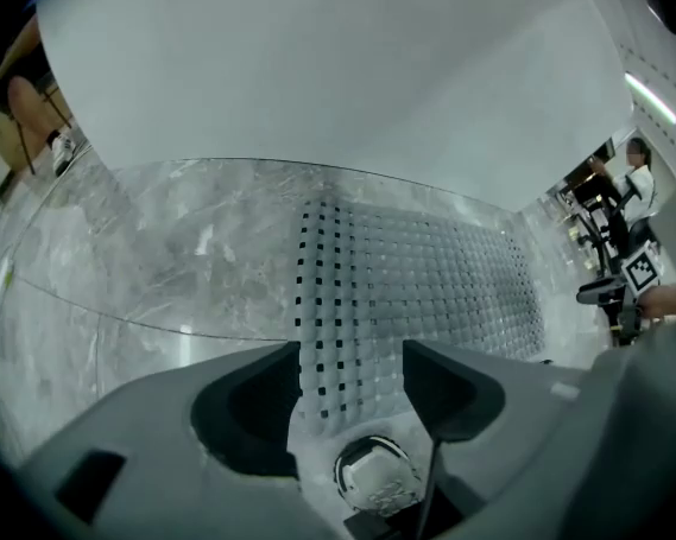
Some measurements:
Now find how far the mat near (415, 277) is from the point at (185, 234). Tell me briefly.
Somewhere around 0.422 m.
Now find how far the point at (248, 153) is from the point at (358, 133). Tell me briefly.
Somewhere around 0.237 m.
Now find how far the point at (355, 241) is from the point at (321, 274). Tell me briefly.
Somewhere around 0.083 m.
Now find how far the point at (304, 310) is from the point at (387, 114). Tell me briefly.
Somewhere around 0.367 m.
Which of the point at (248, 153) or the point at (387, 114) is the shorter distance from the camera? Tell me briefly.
The nearer one is the point at (387, 114).
